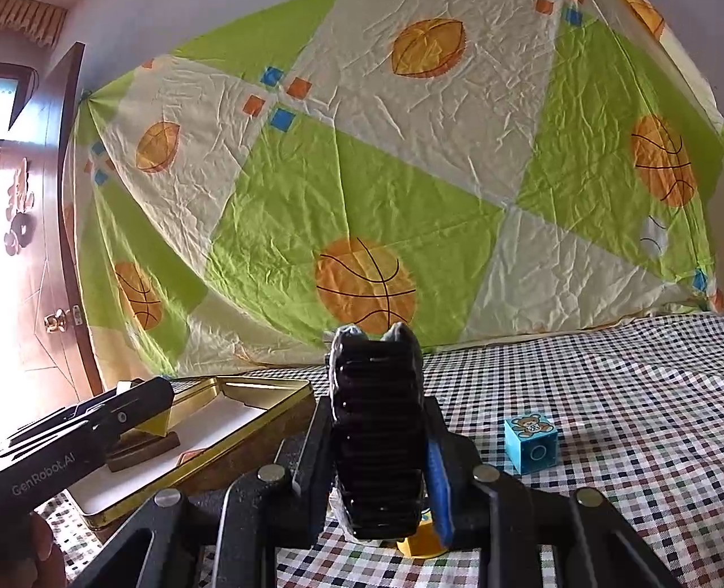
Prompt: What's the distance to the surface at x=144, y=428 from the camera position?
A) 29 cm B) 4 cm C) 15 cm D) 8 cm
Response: C

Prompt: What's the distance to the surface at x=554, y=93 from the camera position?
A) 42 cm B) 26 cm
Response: A

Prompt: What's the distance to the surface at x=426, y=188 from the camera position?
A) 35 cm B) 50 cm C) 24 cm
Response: B

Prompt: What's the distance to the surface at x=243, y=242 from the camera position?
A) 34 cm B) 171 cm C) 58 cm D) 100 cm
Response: C

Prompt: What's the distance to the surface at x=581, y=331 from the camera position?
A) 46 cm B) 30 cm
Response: A

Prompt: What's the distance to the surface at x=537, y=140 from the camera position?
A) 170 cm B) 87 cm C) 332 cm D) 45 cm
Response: D

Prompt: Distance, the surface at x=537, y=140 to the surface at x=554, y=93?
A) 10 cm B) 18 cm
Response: A

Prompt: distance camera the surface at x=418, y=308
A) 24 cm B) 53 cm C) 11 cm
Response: B

